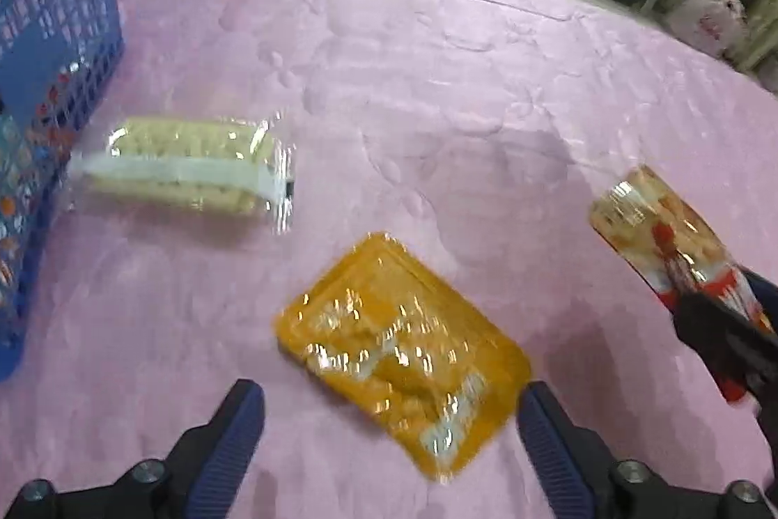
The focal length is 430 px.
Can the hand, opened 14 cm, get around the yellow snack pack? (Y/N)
Y
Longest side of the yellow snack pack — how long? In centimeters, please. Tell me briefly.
The actual length of the yellow snack pack is close to 9.4 cm.
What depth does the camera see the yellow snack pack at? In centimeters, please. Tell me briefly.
The estimated depth of the yellow snack pack from the camera is 15.7 cm.
